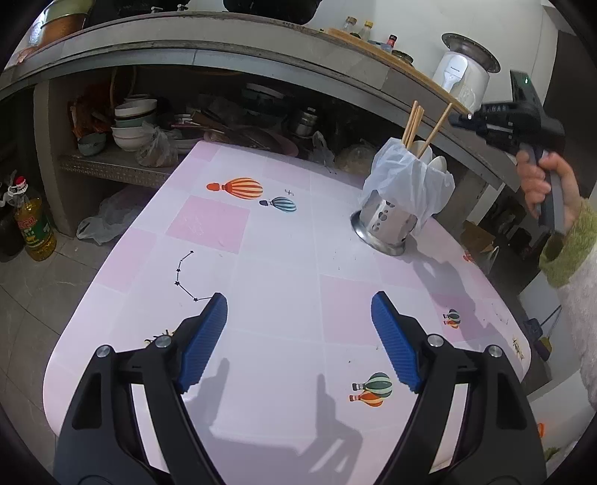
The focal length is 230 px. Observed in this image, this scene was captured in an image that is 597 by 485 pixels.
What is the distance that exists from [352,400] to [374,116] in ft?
3.140

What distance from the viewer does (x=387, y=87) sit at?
347 millimetres

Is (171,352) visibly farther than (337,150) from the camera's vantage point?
No

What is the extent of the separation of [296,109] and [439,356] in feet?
2.965

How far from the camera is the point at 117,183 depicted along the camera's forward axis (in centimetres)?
79.1

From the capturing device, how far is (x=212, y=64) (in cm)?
33.8

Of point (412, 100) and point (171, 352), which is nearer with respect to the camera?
point (171, 352)

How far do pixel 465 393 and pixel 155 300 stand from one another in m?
0.396

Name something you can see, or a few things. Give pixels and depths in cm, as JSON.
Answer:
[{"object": "bag-lined steel holder", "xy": [388, 220], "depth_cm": 35.0}]

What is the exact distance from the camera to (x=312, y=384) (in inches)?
6.94

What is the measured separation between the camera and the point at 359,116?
82.3 centimetres

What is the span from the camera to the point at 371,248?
36.9cm

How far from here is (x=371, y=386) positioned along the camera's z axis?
0.617ft

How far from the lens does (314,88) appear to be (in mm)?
390

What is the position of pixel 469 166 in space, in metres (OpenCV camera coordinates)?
(0.485, -0.203, 0.502)

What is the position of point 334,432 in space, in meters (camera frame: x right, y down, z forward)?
(0.029, 0.168, 0.142)

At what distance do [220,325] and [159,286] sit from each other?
0.139 m

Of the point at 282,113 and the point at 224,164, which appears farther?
the point at 282,113
